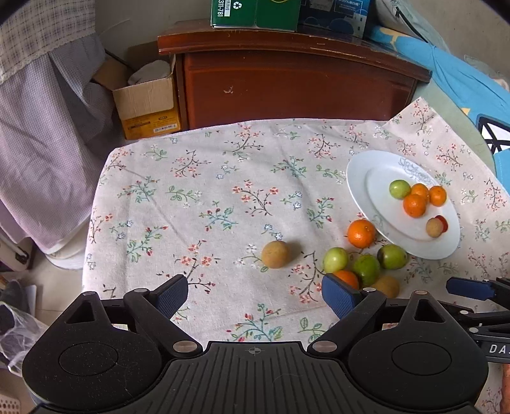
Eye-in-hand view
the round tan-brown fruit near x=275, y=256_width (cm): 2.7
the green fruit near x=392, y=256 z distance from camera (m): 0.221
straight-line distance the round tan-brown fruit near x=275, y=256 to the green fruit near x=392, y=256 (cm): 12.7
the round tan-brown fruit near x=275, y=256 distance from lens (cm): 21.6
